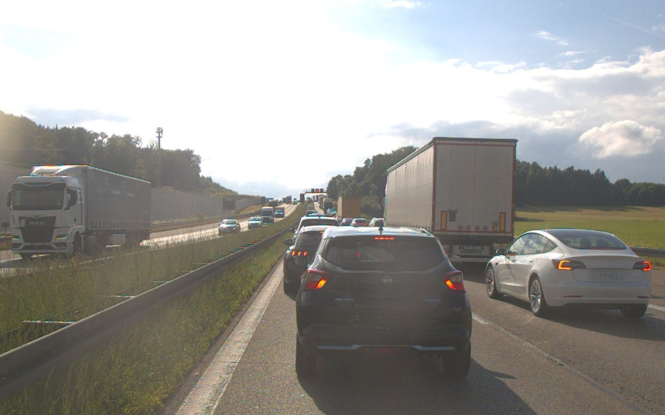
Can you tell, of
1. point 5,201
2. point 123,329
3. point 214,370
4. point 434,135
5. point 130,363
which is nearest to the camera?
point 130,363

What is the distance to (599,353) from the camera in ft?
28.2

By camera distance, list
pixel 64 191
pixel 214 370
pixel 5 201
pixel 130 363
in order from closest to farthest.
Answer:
pixel 130 363 < pixel 214 370 < pixel 64 191 < pixel 5 201

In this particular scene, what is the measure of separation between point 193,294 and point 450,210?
12.2 metres

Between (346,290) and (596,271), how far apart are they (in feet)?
20.1

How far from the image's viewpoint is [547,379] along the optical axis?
23.4 feet

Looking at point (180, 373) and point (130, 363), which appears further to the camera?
point (180, 373)

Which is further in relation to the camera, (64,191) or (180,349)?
(64,191)

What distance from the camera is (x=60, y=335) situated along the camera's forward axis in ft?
16.6

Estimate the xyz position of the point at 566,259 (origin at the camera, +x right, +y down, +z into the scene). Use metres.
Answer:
(3.78, 0.80, 11.61)

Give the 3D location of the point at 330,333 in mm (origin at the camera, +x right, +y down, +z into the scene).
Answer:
(-20, 1124, 6715)

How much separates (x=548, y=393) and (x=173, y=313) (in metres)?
4.66

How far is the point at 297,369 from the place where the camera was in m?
7.41

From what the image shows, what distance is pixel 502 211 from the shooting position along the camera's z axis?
73.6ft

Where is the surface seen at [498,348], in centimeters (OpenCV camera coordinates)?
(206, 167, 890)

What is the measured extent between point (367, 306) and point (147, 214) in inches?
1619

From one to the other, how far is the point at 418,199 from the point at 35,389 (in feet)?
70.9

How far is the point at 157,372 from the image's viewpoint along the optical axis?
22.0 feet

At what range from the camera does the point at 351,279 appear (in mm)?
6731

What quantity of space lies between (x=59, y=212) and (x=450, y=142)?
1881cm

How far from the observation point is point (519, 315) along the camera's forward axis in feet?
39.4

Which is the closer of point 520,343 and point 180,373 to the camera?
point 180,373

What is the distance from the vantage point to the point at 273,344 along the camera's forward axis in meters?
9.00
